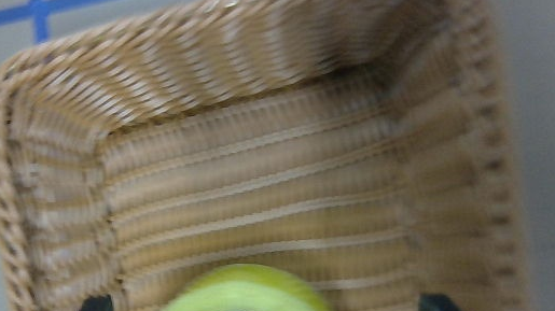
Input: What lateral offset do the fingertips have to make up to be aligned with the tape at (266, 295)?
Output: Right by 0.5 cm
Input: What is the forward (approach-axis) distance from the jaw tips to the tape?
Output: About 8.6 cm
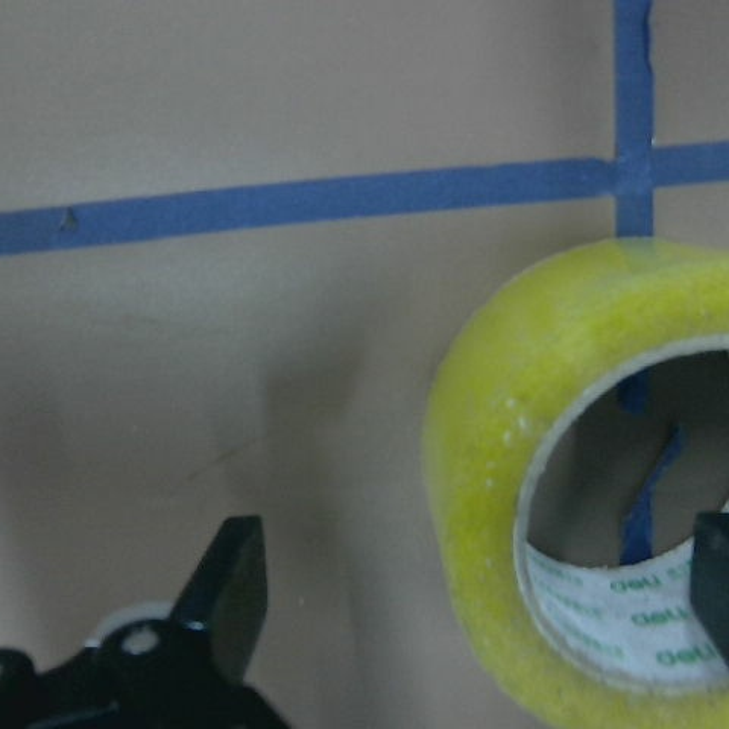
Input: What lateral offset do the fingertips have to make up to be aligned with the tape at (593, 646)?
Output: Right by 2.7 cm
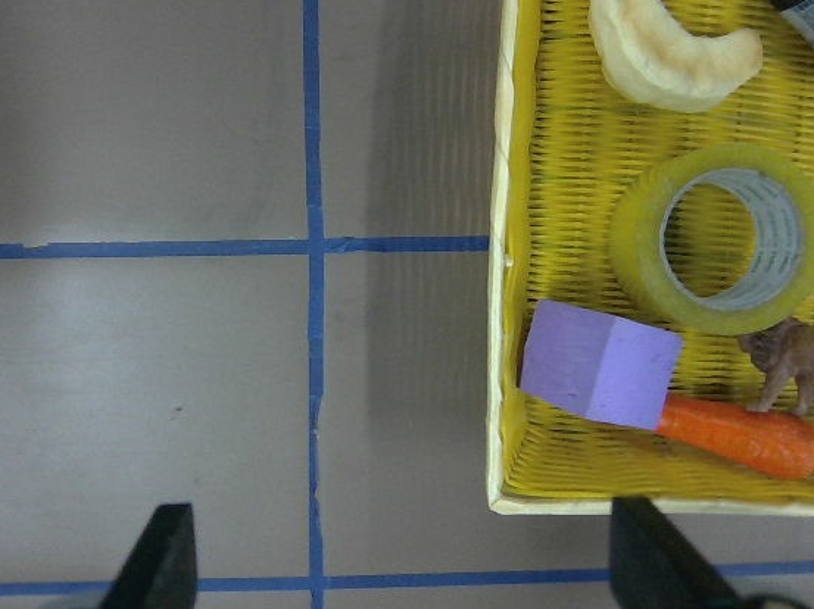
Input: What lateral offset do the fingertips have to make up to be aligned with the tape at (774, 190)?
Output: Right by 23.4 cm
